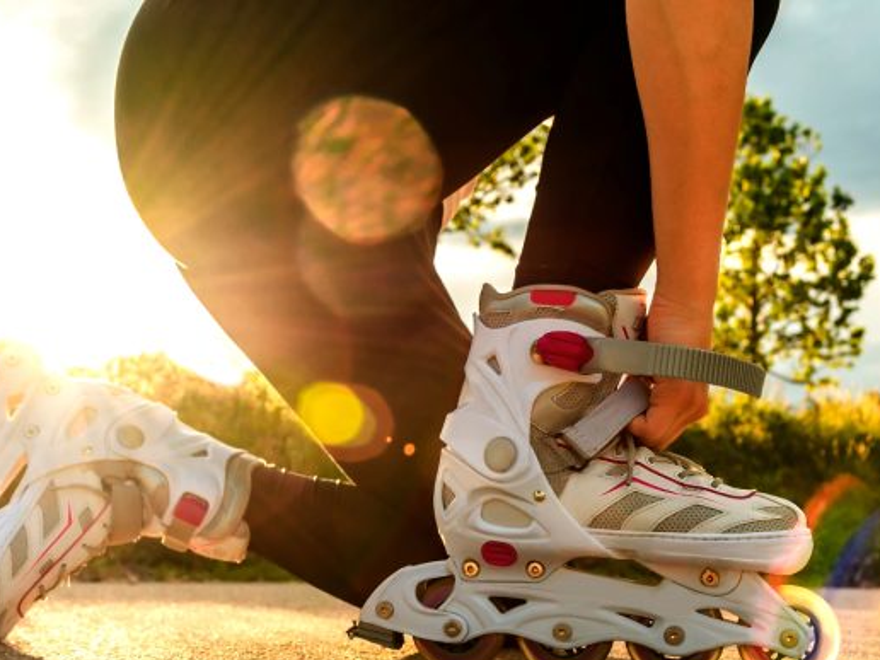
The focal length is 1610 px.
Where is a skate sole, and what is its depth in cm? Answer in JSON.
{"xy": [715, 548], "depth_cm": 113.5}
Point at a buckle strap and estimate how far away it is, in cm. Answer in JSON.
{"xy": [647, 360], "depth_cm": 114.9}
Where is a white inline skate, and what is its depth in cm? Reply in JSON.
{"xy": [596, 515], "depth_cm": 115.4}
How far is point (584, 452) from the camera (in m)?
1.164
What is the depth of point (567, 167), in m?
1.266
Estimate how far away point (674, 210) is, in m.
1.152
